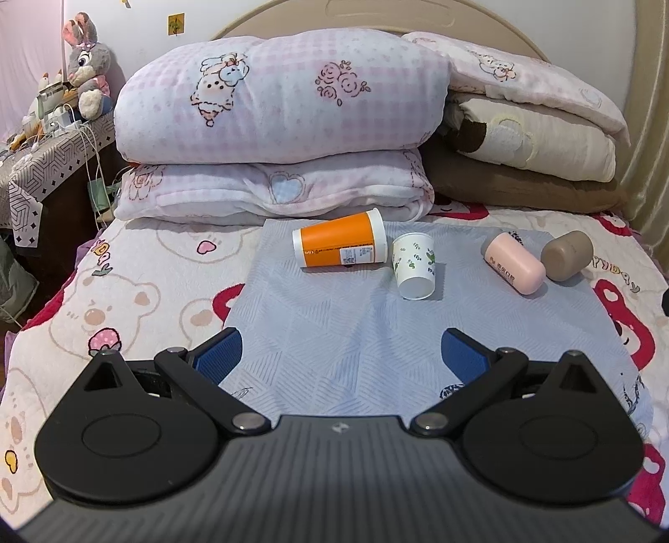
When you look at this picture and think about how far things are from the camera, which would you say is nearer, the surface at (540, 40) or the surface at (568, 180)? the surface at (568, 180)
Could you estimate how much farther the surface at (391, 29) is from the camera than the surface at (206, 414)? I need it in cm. approximately 69.3 centimeters
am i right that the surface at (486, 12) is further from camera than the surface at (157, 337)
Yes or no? yes
